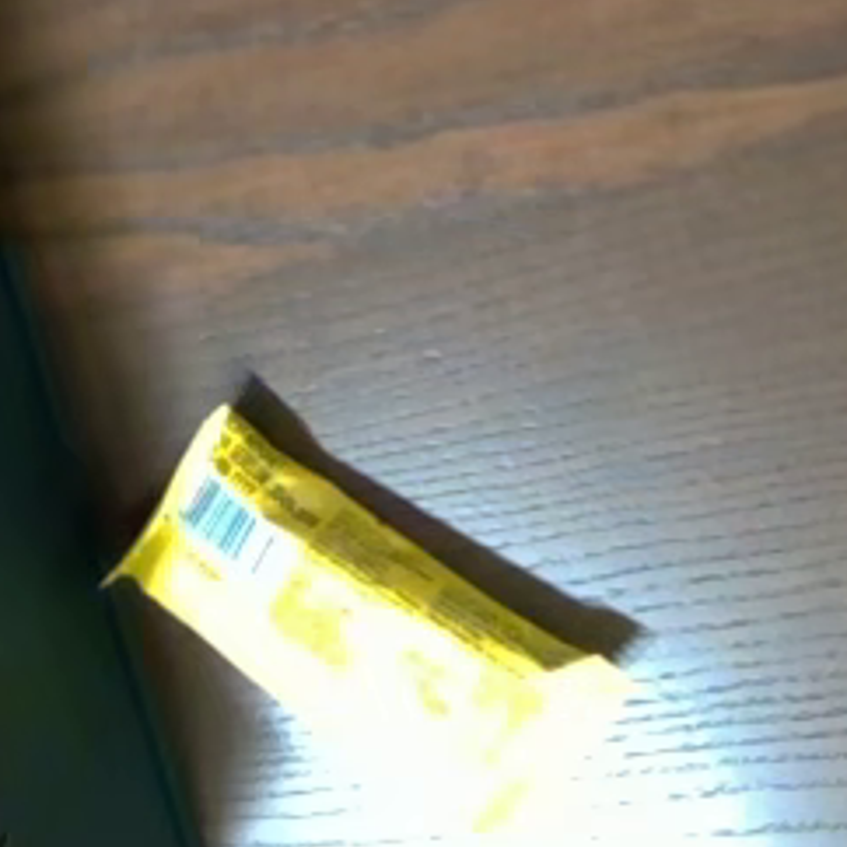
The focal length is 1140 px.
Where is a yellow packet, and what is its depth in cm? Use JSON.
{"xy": [369, 638], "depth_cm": 26.2}
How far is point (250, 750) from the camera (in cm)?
29.6
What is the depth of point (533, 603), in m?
0.273
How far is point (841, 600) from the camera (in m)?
0.259
